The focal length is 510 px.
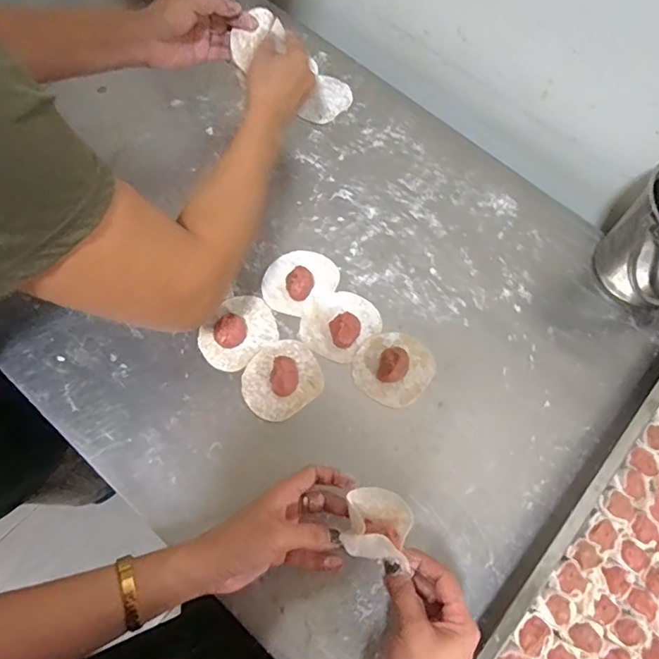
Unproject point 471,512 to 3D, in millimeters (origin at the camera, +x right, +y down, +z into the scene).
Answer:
(142, 183, 515)

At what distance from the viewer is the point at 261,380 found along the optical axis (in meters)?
0.547

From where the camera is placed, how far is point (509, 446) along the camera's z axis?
1.779 feet

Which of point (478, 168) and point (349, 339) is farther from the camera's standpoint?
point (478, 168)

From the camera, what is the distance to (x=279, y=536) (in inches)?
15.43

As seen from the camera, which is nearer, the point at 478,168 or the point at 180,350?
the point at 180,350

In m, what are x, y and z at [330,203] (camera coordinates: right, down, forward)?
(0.001, -0.159, 0.645)

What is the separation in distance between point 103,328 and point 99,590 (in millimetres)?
287

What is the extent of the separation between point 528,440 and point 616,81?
1.355ft

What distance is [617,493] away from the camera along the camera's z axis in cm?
49.8

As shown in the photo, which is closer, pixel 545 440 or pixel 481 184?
pixel 545 440

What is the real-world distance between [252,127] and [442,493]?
0.411 meters

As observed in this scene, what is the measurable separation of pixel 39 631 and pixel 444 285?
0.490 meters

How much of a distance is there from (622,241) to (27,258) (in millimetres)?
603

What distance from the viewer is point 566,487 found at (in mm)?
529

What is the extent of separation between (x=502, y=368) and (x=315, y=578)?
295 millimetres

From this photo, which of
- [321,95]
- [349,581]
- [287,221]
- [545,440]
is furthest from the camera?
[321,95]

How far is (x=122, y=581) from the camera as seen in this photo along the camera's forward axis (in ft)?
1.196

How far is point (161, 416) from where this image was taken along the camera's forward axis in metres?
0.528

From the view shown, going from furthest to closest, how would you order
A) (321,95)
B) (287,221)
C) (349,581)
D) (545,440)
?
(321,95), (287,221), (545,440), (349,581)

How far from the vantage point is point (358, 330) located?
565mm

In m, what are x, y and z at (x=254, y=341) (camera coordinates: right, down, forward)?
(-0.083, 0.013, 0.564)

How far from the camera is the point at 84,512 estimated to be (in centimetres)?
119.1
